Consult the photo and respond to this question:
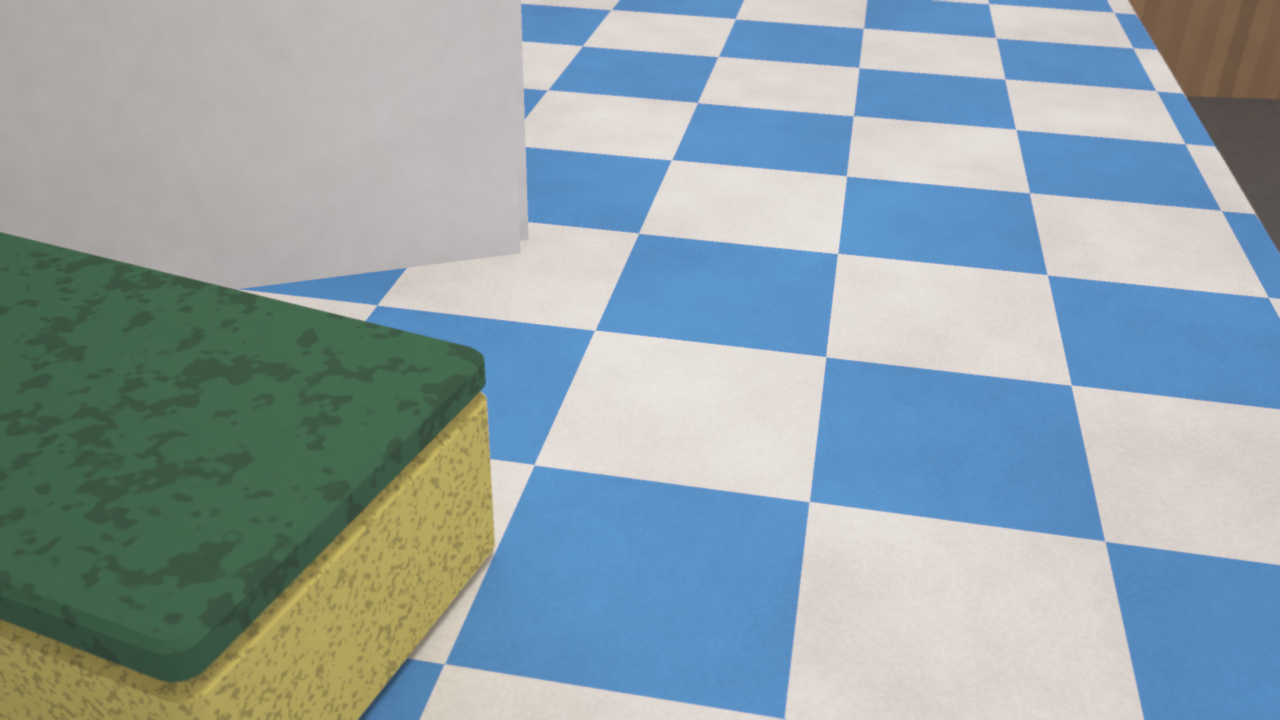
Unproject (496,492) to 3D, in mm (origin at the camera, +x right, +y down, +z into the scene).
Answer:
(-24, 22, 202)

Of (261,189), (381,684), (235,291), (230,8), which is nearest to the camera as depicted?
(381,684)

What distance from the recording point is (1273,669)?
17.0cm

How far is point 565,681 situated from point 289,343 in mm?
62

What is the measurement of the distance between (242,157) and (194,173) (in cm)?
1.0

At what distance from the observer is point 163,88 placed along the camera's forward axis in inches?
9.25

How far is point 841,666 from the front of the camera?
0.555 ft

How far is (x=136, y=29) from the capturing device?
22.8 centimetres

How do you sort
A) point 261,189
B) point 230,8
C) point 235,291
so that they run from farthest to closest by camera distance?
point 261,189 > point 230,8 > point 235,291

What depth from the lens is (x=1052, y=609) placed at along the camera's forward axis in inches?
7.09

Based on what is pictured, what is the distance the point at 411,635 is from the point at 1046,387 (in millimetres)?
135

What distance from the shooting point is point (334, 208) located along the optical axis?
0.849ft

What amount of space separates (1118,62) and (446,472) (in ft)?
1.106

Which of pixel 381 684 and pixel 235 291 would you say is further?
pixel 235 291

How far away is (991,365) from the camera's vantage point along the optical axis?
24.0 centimetres

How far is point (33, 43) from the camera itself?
0.224 meters

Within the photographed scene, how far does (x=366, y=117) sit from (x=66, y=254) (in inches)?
3.00

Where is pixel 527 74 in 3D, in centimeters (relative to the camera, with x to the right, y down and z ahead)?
(-3.7, -9.4, 39.0)

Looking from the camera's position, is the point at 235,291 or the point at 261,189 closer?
the point at 235,291

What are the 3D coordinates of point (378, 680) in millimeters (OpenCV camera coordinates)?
(-35, 43, 160)

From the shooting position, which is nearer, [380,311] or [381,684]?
[381,684]

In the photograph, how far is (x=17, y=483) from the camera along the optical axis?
0.141 metres
